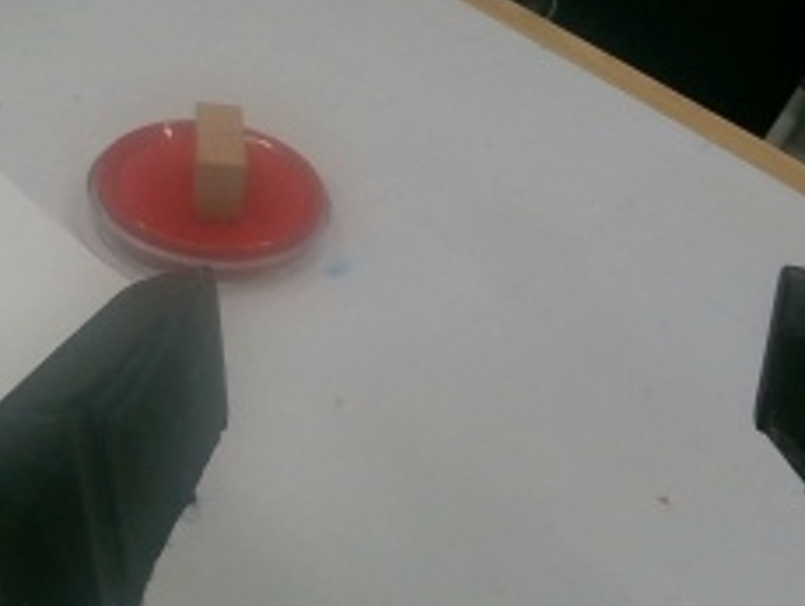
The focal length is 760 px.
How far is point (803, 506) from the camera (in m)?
0.24
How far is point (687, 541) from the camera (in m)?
0.22
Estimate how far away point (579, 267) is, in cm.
30.9
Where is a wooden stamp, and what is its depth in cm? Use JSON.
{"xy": [218, 155], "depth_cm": 23.4}
